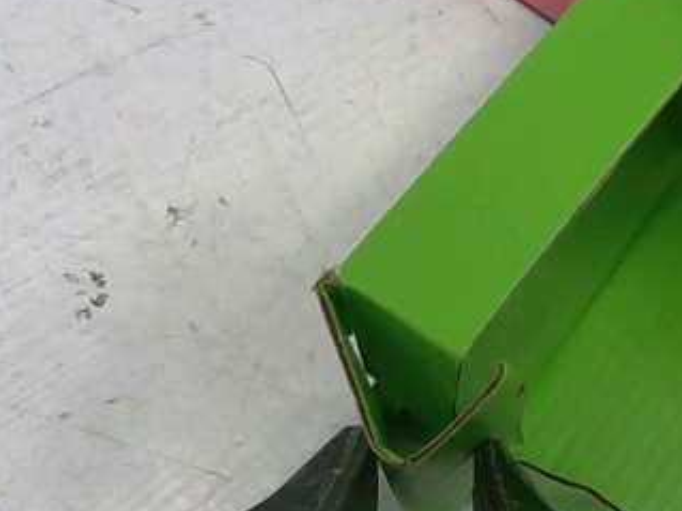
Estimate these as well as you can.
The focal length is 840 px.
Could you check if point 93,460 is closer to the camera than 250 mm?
Yes
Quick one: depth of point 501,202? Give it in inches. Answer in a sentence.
The camera sees point 501,202 at a depth of 4.8 in.
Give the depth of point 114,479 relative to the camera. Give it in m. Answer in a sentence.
The distance from the camera to point 114,479 is 0.173 m.
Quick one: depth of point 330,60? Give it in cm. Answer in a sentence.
The estimated depth of point 330,60 from the camera is 23.0 cm.
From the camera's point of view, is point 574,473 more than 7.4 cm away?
Yes
